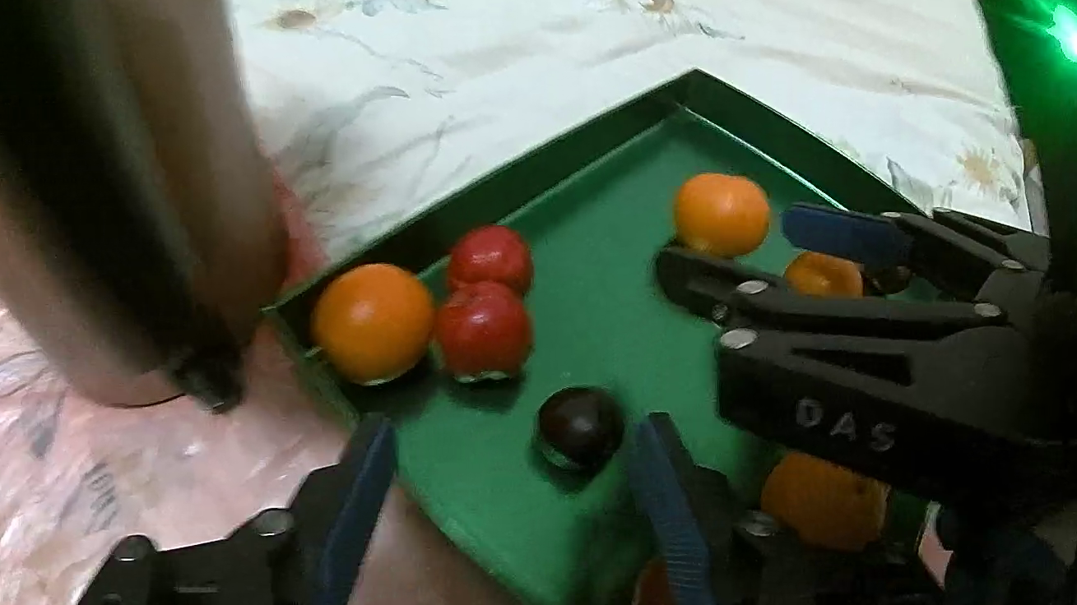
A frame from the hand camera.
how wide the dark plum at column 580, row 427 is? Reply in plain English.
In reality, the dark plum at column 580, row 427 is 2.7 cm wide.
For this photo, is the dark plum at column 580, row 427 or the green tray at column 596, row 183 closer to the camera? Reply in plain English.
Comparing the dark plum at column 580, row 427 with the green tray at column 596, row 183, the nearer to the camera is the dark plum.
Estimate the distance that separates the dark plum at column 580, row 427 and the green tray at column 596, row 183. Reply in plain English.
Measured point to point, the dark plum at column 580, row 427 and the green tray at column 596, row 183 are 14.5 cm apart.
